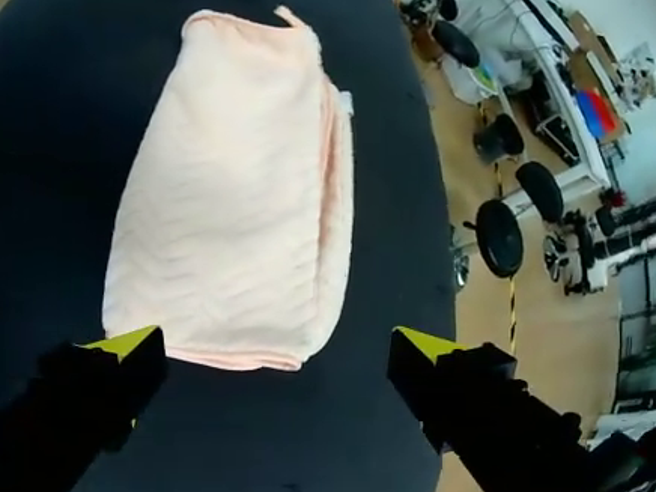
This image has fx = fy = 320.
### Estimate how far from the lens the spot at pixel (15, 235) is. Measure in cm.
about 17.6 cm

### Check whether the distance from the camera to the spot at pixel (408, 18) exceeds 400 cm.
nope

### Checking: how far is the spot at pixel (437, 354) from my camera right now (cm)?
about 8.5 cm

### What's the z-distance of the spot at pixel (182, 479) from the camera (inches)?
about 7.8 in

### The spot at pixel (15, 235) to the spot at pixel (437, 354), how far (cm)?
about 31.8 cm

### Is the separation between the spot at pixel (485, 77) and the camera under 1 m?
nope

